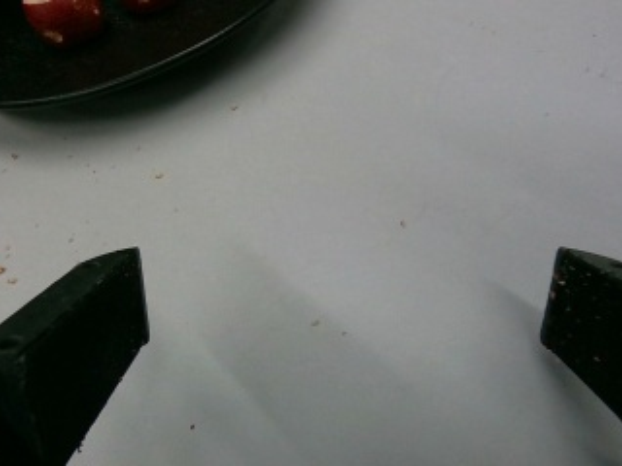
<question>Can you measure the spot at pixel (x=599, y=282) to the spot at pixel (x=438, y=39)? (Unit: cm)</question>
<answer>Looks like 12.6 cm.</answer>
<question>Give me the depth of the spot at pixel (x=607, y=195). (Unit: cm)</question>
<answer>Close to 11.9 cm.</answer>
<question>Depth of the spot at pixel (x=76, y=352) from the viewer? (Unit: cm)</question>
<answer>6.5 cm.</answer>
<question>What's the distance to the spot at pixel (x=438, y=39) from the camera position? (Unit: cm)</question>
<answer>Looks like 16.6 cm.</answer>
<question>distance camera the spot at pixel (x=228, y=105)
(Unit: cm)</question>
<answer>The depth is 16.5 cm.</answer>
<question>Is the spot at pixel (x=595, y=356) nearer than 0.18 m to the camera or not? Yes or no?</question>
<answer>yes</answer>
